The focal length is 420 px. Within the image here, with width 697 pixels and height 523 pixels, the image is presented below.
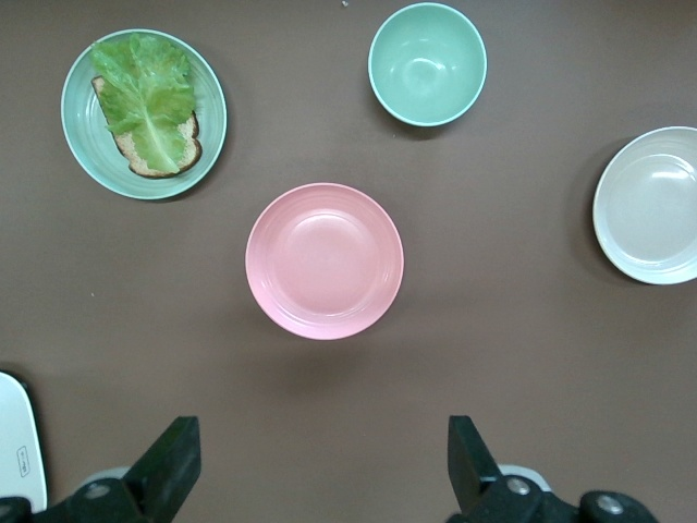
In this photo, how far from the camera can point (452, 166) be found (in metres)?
0.536

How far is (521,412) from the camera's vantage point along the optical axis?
1.886ft

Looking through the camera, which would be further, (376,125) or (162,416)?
(162,416)

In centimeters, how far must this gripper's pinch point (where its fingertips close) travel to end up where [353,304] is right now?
39.1

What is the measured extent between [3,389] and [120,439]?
15.9cm

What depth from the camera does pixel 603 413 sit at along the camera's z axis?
0.575 m

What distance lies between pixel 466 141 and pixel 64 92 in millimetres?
495

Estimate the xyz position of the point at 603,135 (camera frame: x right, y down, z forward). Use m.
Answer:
(0.320, -0.166, 0.531)

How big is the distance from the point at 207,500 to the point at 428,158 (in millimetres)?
558

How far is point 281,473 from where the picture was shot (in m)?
0.585

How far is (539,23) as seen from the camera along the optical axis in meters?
0.515

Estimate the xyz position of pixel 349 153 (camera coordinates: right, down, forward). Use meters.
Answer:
(-0.004, -0.143, 0.535)

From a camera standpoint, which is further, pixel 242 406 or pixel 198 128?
pixel 242 406

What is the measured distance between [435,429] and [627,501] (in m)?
0.516

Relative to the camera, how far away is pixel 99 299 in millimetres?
556

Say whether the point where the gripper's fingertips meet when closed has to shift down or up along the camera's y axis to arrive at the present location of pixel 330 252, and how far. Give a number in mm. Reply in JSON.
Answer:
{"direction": "up", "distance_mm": 80}

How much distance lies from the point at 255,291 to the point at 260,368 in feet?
0.367

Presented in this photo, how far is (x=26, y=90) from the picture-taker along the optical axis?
524 mm

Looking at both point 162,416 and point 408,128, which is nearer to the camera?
point 408,128

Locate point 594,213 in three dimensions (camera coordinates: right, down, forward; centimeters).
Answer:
(30.0, -6.6, 51.9)

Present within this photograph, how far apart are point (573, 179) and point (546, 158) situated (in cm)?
4.5

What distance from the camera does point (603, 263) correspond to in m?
0.550

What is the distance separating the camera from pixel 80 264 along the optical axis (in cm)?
55.0

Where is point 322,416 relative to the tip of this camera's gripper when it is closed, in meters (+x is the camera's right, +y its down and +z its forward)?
(-0.029, 0.143, 0.411)

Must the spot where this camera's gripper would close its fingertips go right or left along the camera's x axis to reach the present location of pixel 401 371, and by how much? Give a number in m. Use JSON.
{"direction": "right", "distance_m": 0.077}
